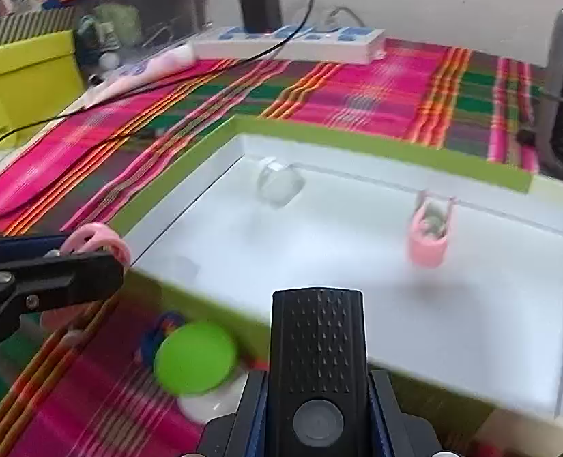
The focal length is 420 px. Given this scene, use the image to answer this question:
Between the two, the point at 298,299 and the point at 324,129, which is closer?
the point at 298,299

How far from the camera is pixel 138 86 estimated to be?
474mm

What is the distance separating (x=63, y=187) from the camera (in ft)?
1.088

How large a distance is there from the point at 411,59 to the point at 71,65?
0.438m

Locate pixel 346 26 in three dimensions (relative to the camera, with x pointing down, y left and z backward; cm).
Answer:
(-26.4, -7.9, -49.7)

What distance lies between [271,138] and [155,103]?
0.206 m

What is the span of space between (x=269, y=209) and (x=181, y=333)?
115 millimetres

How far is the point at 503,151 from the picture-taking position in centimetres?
28.2

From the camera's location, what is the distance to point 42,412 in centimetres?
17.4

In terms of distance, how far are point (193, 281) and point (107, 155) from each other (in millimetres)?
199

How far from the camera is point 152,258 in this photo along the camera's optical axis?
0.243 meters

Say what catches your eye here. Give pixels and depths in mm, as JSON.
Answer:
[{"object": "black remote", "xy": [316, 397], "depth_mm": 100}]

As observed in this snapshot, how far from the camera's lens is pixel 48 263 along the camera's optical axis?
12.7 cm

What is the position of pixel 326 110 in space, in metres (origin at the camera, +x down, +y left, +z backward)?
(-0.104, -0.038, -0.358)

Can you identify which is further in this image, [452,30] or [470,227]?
[452,30]

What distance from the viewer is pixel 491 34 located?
0.494 m

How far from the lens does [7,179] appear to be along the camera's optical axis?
1.229ft

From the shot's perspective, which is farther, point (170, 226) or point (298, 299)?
point (170, 226)
